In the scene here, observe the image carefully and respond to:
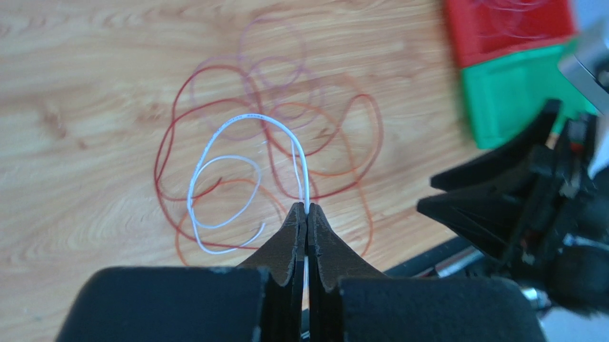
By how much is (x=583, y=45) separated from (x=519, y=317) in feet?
0.648

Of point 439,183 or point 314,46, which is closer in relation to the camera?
point 439,183

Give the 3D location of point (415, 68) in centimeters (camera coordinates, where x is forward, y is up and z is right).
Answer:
(44.8, 15.3, 15.5)

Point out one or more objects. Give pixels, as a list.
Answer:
- white cable (250,115)

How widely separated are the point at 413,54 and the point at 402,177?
0.180 meters

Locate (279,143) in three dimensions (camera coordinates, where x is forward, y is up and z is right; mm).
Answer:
(375, 37, -36)

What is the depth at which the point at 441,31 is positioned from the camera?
0.467 m

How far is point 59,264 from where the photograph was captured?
0.297 meters

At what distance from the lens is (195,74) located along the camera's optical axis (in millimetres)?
344

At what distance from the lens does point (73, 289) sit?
300 millimetres

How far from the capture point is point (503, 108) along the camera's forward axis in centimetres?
50.4

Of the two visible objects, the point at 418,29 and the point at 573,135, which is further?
the point at 418,29

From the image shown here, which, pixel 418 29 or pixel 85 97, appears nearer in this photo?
pixel 85 97

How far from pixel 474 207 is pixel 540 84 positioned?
40.9 cm

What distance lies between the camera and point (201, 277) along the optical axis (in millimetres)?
32

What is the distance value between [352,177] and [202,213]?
0.626 ft

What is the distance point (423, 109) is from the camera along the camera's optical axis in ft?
1.479

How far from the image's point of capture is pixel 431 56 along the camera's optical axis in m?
0.459
